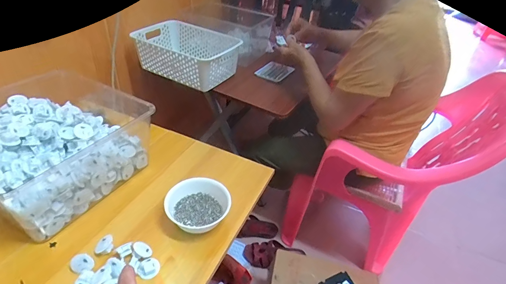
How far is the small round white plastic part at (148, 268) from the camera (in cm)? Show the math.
Edges: (136, 268), (160, 268)
Real span ~ 3.8 cm
Span in pixels = 160 - 136 = 24 px
Focal length ~ 300 px
Depth = focal length * real span / span in pixels = 300 * 3.8 / 24 = 47.5 cm
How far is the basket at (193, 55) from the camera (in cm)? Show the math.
Edges: (129, 36), (236, 67)
Real span ~ 35.9 cm
Span in pixels = sqrt((236 - 129)**2 + (67 - 36)**2) = 111 px
Depth = focal length * real span / span in pixels = 300 * 35.9 / 111 = 97.0 cm
